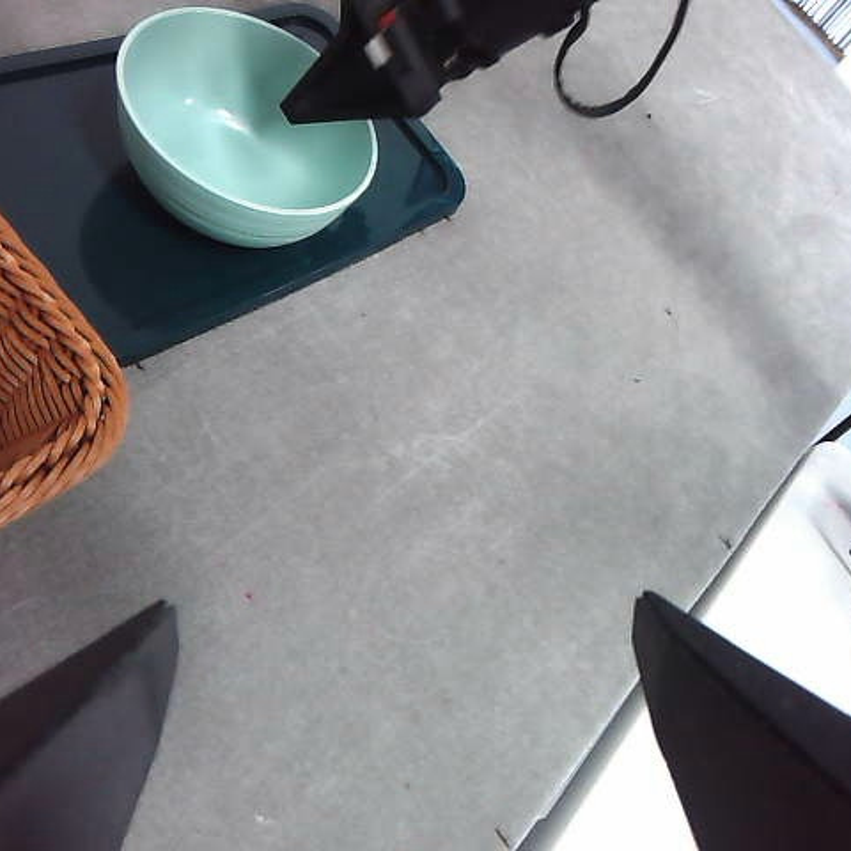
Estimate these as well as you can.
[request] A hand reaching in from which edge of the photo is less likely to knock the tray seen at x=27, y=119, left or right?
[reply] right
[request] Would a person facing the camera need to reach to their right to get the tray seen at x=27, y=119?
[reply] yes
